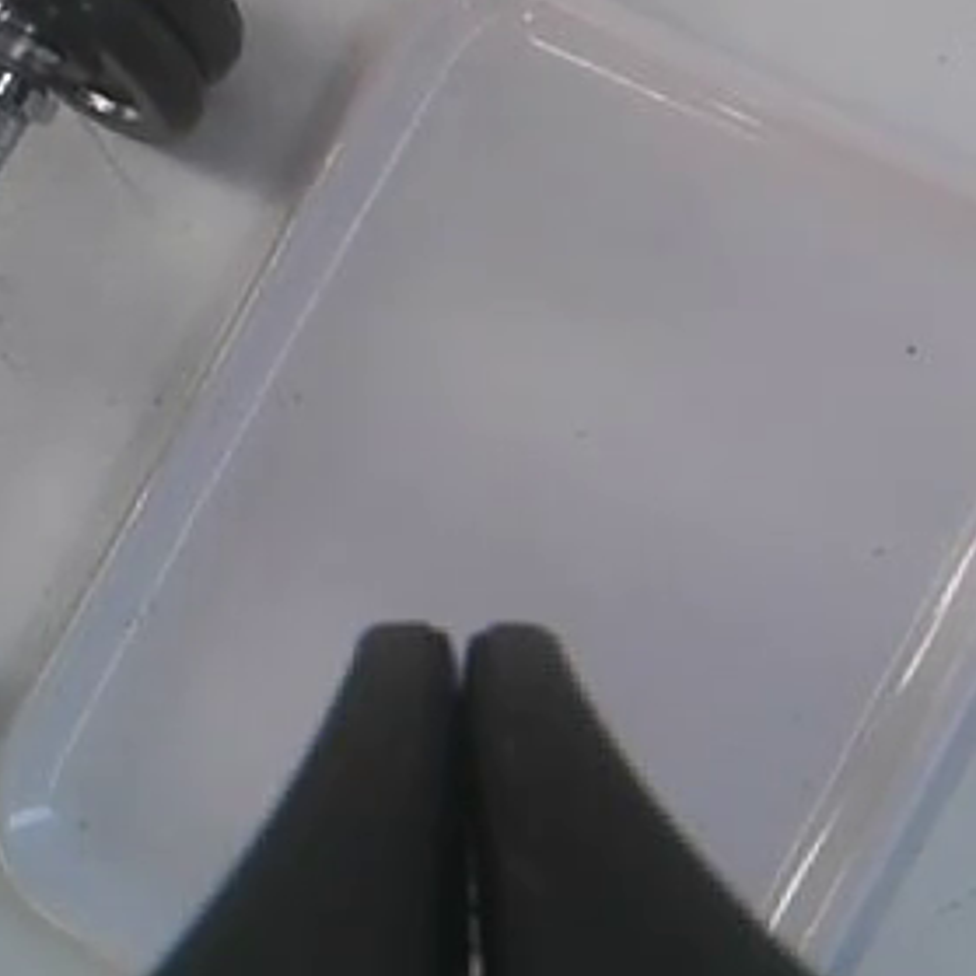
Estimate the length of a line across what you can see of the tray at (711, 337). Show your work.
True size ≈ 20.6 cm
Opposite edges: (205, 378), (932, 777)
Size in the image = sqrt((932 - 205)^2 + (777 - 378)^2) = 829 px
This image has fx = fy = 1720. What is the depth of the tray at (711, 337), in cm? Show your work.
Distance from the camera = focal length * true size / size in the image = 1720 * 20.6 / 829 = 42.7 cm
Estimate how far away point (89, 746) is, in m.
0.442
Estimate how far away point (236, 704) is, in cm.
43.7
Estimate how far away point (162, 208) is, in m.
0.469
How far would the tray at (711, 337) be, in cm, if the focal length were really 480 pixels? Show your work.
Distance from the camera = focal length * true size / size in the image = 480 * 20.6 / 829 = 11.9 cm
